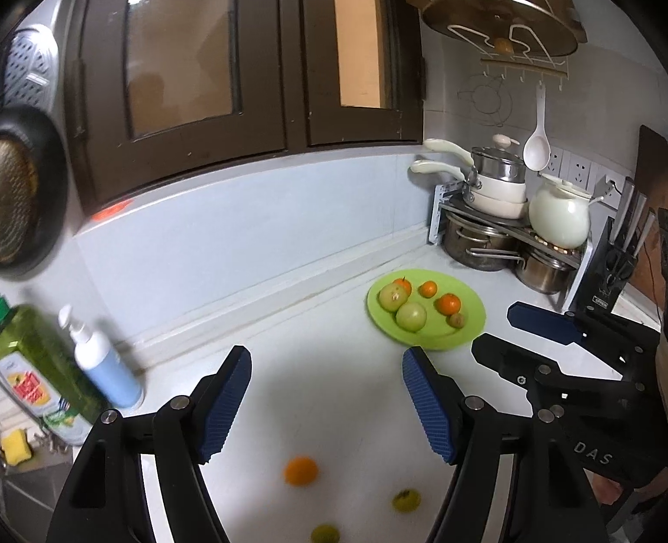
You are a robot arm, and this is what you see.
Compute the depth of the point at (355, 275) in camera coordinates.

564 mm

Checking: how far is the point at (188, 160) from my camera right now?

346 mm

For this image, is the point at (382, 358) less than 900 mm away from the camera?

yes

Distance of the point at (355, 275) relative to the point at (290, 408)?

321 mm

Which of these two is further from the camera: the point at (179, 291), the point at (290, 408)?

the point at (179, 291)

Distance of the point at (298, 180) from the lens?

407 mm

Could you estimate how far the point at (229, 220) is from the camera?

367 mm

